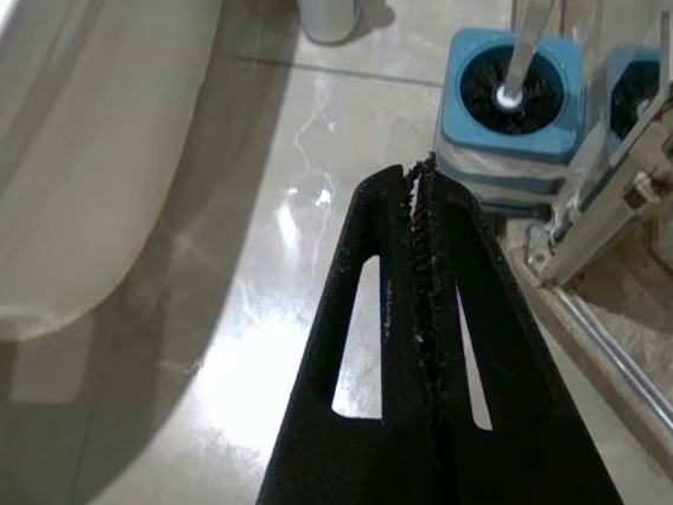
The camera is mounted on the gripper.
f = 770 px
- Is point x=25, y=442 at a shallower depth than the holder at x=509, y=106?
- no
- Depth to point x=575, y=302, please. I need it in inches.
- Estimated at 25.7 in.
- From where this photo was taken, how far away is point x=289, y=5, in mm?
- That's 814 mm.
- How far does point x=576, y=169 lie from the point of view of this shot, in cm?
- Somewhere near 56.4 cm.
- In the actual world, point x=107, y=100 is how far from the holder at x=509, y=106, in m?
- I'd say 0.311 m.
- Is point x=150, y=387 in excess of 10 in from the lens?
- yes
